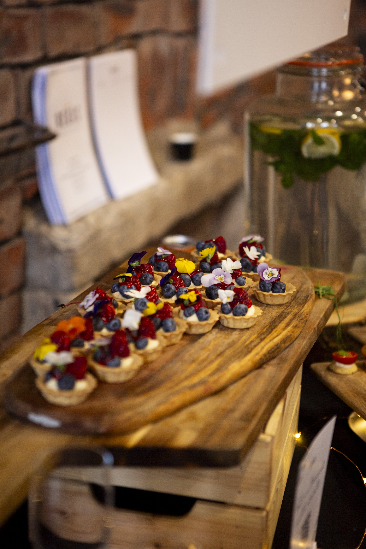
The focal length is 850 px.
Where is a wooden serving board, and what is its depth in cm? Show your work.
Pixel: (173, 370)
Endpoints: (17, 417), (311, 307)
Size in the image = √((311 - 17)² + (417 - 307)²) = 314 px
Real size ≈ 27.9 cm
Depth = focal length × real size / size in the image = 850 × 27.9 / 314 = 75.5 cm
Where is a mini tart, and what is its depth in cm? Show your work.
Pixel: (66, 395)
Endpoints: (41, 394), (93, 390)
Size in the image = √((93 - 41)² + (394 - 390)²) = 52 px
Real size ≈ 4.4 cm
Depth = focal length × real size / size in the image = 850 × 4.4 / 52 = 71.9 cm
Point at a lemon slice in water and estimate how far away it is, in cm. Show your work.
Pixel: (322, 148)
Endpoints: (301, 150), (339, 139)
Size in the image = √((339 - 301)² + (150 - 139)²) = 40 px
Real size ≈ 4.9 cm
Depth = focal length × real size / size in the image = 850 × 4.9 / 40 = 104.1 cm
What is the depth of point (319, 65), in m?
1.05
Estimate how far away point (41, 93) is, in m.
1.24
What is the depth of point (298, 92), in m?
1.09
